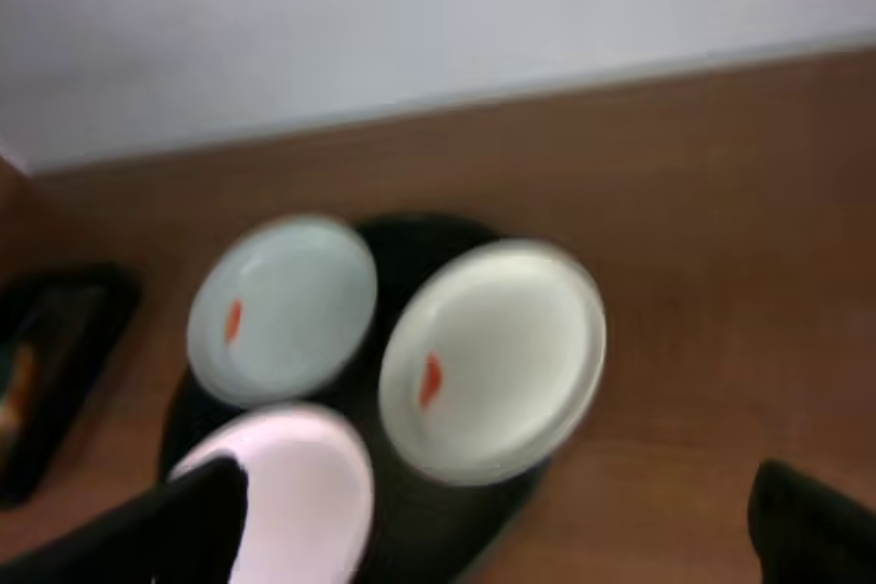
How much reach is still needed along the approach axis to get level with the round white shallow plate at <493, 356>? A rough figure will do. 29 centimeters
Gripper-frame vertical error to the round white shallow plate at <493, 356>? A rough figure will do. 15 centimeters down
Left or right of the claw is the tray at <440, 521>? left
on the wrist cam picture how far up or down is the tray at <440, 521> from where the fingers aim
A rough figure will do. 23 centimeters down
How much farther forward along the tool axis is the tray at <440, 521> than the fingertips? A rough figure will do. 20 centimeters
